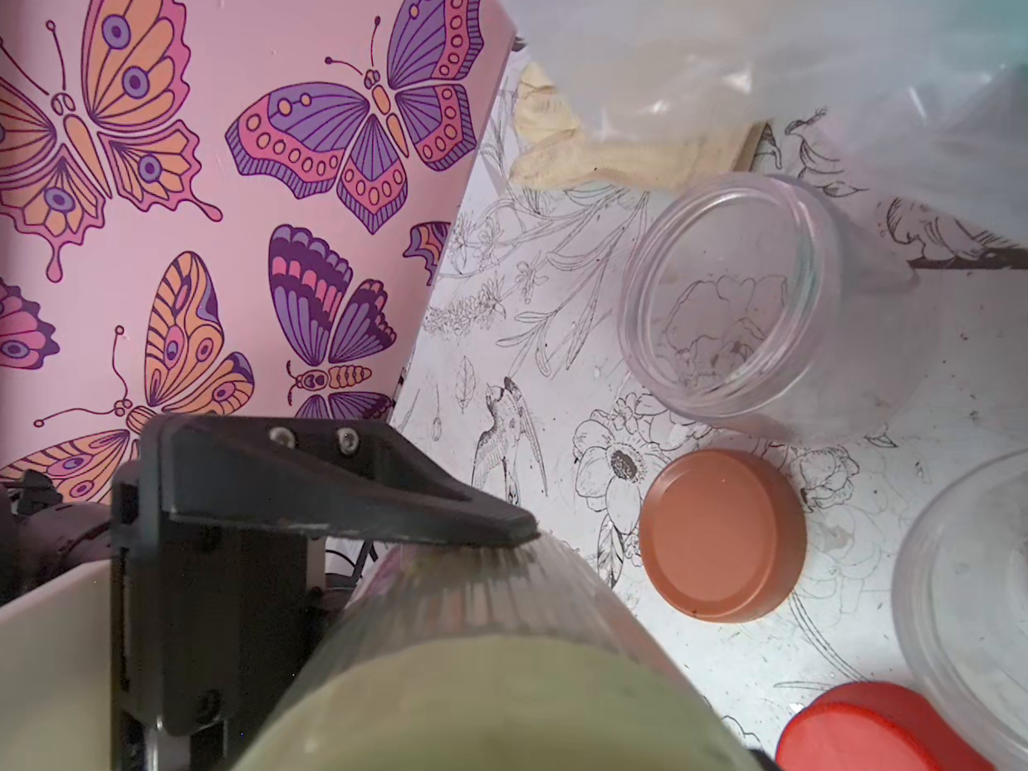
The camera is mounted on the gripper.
Pushing the brown lid at pixel x=722, y=532 to the emptied jar at pixel x=778, y=331 moves it, in depth from the camera, closer
Vertical direction in the photo, the emptied jar at pixel x=778, y=331 to the brown lid at pixel x=722, y=532: down.
Shifting the brown lid at pixel x=722, y=532 onto where the red lid at pixel x=872, y=754 is means going, along the camera's axes, 26 mm to the right, 69 mm down and 70 mm back.
